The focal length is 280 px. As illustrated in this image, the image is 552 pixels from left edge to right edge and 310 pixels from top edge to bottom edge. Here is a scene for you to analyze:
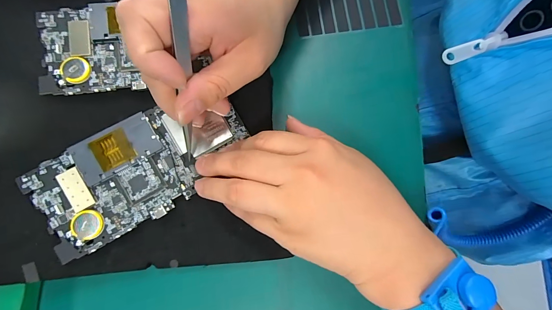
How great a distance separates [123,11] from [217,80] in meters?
0.06

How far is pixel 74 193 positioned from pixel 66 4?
15.0 centimetres

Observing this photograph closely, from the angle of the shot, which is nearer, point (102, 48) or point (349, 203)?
point (349, 203)

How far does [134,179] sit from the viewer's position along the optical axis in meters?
0.20

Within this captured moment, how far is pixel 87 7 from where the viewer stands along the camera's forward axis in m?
0.22

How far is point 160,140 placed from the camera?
0.21 metres

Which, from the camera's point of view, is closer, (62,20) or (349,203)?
(349,203)

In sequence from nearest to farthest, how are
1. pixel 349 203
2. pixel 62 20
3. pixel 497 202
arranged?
pixel 349 203 < pixel 62 20 < pixel 497 202

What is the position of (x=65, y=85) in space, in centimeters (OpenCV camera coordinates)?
(-15.8, -5.2, 20.7)

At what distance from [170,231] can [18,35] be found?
0.19 meters

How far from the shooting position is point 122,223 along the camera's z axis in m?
0.20

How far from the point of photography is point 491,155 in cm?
18.9

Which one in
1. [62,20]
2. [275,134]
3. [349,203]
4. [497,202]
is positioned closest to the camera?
[349,203]

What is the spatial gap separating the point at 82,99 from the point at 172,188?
0.316 ft

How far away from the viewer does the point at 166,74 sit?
5.44 inches

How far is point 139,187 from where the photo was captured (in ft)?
0.67

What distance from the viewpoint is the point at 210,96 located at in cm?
16.1

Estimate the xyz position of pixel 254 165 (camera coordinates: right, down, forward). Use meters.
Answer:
(-0.013, 0.007, 0.170)

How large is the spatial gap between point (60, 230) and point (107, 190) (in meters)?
0.04

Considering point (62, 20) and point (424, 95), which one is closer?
point (62, 20)

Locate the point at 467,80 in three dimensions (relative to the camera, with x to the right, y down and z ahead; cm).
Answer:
(13.1, -5.1, 19.0)

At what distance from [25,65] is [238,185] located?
0.617 feet

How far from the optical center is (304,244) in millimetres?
162
